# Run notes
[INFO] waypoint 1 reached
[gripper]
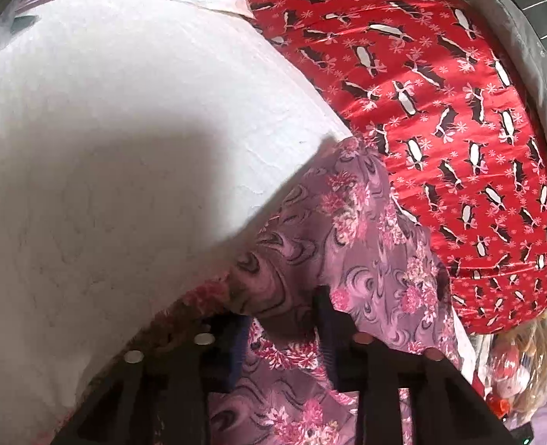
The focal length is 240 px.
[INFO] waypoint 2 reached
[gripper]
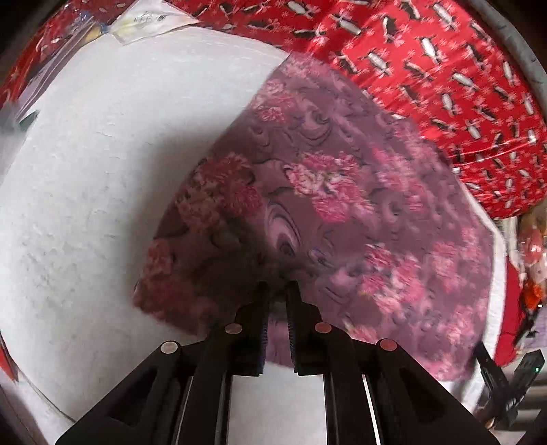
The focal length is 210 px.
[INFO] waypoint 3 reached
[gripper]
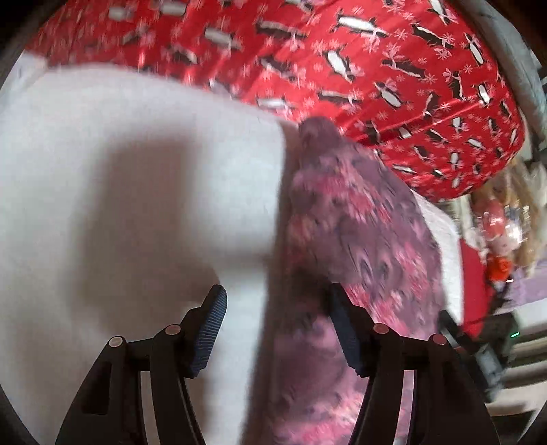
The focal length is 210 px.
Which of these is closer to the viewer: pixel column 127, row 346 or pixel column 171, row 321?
pixel column 127, row 346

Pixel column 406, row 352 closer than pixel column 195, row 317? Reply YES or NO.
YES

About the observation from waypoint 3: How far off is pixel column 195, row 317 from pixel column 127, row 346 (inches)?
1.3

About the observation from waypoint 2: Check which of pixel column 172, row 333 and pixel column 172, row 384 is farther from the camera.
pixel column 172, row 333

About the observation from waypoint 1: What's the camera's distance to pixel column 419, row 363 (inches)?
2.4

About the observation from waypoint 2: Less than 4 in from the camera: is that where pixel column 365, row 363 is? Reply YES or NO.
YES

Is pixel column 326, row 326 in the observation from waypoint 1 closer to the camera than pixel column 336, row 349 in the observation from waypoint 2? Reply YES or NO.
NO

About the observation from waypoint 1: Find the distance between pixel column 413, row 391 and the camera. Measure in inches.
2.1

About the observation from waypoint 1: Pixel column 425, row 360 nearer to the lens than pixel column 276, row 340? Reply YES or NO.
YES

